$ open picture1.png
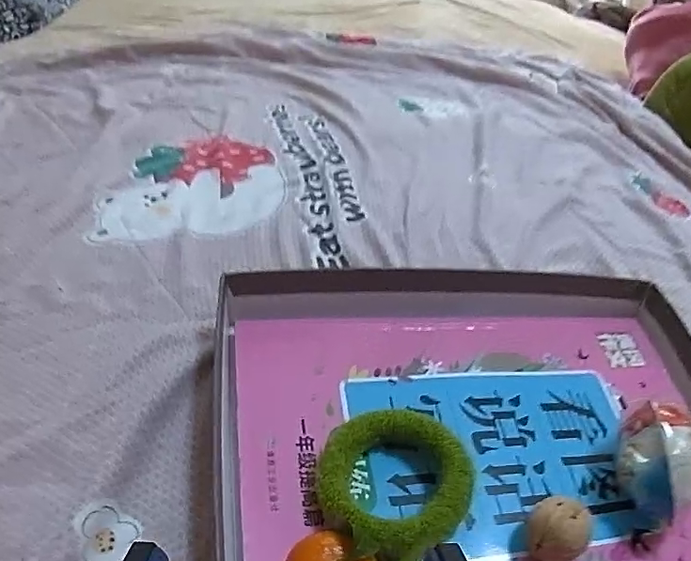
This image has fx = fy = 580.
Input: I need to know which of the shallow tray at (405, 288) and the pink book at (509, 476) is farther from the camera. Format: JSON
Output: {"estimate": "shallow tray"}
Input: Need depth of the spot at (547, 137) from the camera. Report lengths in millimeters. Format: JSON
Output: {"estimate_mm": 599}
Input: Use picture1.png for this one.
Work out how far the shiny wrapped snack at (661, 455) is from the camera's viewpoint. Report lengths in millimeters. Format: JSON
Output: {"estimate_mm": 244}
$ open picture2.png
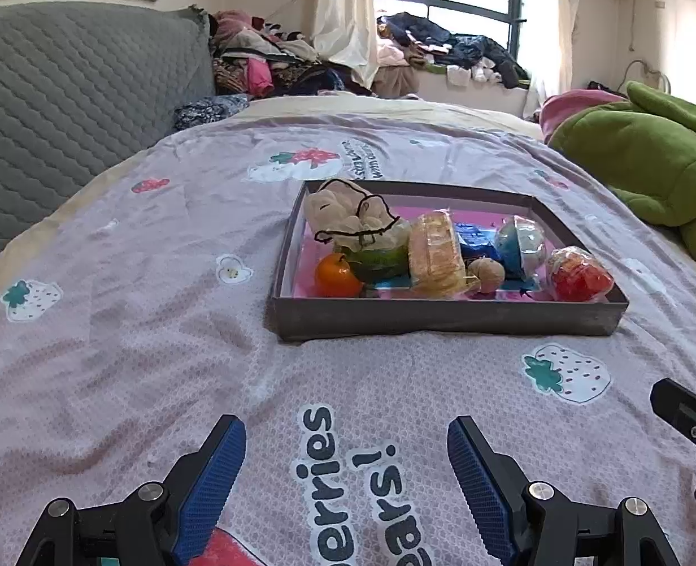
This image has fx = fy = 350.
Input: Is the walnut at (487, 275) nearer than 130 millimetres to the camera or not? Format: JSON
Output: {"estimate": false}
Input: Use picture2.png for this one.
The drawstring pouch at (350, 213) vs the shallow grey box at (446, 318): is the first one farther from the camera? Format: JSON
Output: {"estimate": true}
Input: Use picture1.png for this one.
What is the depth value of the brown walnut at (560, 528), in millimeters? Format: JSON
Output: {"estimate_mm": 230}
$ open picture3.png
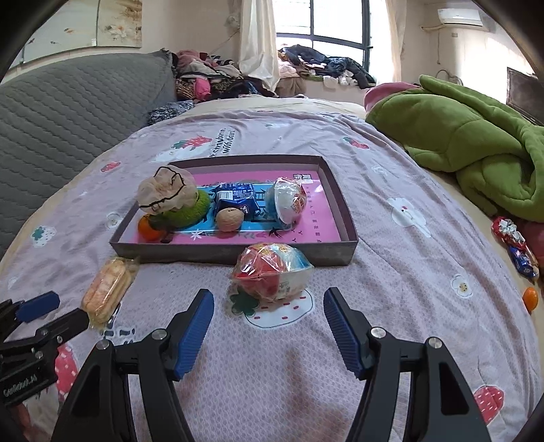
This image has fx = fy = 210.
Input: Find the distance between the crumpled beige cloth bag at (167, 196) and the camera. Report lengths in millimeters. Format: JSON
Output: {"estimate_mm": 236}
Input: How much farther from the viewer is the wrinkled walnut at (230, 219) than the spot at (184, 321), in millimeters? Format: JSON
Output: {"estimate_mm": 157}
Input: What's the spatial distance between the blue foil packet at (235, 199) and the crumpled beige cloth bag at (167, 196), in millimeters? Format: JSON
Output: {"estimate_mm": 89}
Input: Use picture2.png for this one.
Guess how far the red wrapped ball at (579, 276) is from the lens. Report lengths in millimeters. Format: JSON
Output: {"estimate_mm": 238}
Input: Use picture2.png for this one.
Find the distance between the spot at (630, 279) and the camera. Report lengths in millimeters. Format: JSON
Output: {"estimate_mm": 316}
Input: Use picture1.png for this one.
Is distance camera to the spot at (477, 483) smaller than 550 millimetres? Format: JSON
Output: {"estimate": true}
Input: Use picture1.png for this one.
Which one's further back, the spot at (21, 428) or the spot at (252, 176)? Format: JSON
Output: {"estimate": "spot at (252, 176)"}
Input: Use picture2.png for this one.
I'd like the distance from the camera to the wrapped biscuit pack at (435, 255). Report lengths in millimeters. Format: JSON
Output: {"estimate_mm": 247}
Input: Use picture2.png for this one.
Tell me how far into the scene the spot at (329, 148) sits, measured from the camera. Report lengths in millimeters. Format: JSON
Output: {"estimate_mm": 606}
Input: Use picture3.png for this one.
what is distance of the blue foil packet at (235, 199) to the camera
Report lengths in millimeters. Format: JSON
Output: {"estimate_mm": 266}
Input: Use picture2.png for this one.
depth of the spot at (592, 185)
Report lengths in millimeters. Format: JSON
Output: {"estimate_mm": 537}
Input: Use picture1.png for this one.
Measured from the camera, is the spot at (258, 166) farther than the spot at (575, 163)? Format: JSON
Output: {"estimate": false}
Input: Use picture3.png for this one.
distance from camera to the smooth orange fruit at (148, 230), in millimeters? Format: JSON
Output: {"estimate_mm": 234}
